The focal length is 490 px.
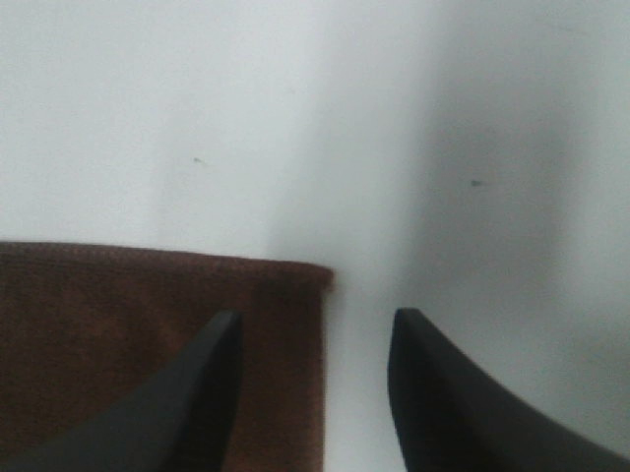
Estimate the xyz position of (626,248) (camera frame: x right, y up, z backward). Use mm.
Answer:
(96, -9, -154)

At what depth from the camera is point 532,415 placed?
75 millimetres

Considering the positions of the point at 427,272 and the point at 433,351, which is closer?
the point at 433,351

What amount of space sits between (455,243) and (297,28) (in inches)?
3.19

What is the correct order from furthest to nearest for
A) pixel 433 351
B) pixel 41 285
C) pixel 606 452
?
pixel 41 285 > pixel 433 351 > pixel 606 452

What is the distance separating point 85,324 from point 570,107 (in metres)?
0.16

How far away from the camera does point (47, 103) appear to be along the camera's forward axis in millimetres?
146

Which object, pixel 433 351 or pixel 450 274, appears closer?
pixel 433 351

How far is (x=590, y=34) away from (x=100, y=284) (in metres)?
0.17

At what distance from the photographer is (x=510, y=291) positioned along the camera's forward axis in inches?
5.98

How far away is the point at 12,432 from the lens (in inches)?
5.75

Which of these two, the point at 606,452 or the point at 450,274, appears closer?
the point at 606,452

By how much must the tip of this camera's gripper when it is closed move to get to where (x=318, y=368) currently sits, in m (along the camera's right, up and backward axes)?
(0.001, -0.014, -0.029)

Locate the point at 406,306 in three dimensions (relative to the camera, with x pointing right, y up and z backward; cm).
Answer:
(2.8, -2.7, -15.0)

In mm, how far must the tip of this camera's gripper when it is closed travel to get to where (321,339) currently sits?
30

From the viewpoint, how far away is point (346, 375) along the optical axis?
0.15 m

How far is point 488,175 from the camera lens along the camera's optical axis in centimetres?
15.2

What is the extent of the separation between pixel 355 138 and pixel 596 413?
11.3 cm

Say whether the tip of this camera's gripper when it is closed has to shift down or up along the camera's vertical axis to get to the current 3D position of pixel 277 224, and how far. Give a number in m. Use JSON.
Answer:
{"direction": "up", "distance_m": 0.030}

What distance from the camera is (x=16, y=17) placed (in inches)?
5.73

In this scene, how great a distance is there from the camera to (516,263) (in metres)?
0.15

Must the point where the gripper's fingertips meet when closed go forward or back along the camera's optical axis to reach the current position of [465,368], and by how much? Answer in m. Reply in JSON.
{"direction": "back", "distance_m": 0.031}

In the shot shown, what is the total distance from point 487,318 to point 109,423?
0.378ft

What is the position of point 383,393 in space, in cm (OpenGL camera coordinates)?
(2.1, -5.3, -15.0)

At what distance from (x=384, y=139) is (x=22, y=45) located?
0.11 metres

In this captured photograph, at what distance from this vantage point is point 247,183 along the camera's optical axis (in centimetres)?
14.8

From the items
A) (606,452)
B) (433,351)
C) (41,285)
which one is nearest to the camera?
(606,452)
